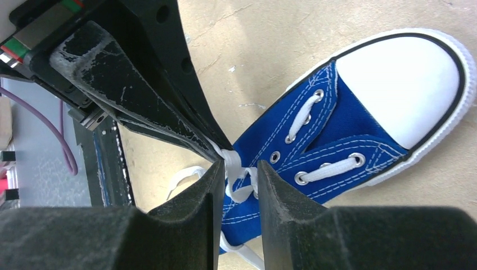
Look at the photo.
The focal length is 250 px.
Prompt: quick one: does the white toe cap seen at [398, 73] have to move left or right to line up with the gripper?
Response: Left.

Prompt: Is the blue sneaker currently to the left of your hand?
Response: No.

